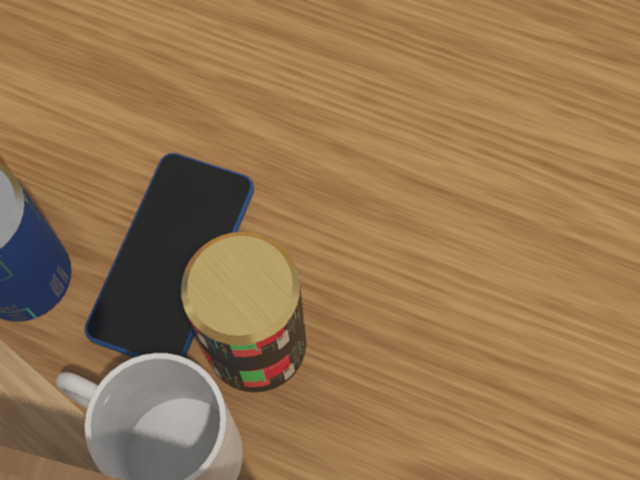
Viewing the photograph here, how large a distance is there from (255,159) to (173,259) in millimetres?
95

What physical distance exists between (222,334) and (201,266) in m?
0.041

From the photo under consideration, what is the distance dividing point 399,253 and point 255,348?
16.8 cm

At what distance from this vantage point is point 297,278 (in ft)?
1.899

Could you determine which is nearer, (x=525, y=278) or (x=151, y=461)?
(x=151, y=461)

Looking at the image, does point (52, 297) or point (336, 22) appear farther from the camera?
point (336, 22)

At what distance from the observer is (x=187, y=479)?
554 millimetres

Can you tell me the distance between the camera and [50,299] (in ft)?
2.242

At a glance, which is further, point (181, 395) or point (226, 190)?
point (226, 190)

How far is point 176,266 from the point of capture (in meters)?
0.701

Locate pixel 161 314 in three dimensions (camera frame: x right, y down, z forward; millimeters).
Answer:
(-105, 49, 689)

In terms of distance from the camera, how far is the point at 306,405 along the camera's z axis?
673 millimetres

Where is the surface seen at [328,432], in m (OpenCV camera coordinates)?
(0.005, 0.123, 0.667)

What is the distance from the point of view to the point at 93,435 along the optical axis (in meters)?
0.570

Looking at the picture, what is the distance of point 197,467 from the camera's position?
2.146ft

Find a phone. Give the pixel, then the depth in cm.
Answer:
(162, 255), 70.4 cm

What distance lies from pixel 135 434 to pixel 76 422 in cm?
4.0

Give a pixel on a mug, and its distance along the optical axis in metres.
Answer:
(157, 421), 0.665 metres

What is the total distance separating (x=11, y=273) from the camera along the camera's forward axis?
62.1 centimetres
